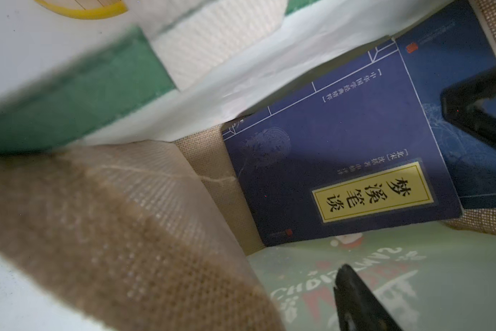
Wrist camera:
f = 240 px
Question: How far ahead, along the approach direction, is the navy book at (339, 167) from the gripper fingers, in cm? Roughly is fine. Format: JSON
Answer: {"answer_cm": 11}

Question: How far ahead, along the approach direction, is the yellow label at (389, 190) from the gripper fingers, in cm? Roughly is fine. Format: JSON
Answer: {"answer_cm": 9}

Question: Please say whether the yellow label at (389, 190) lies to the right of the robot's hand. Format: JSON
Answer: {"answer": true}

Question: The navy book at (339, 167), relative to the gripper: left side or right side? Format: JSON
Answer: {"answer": "right"}

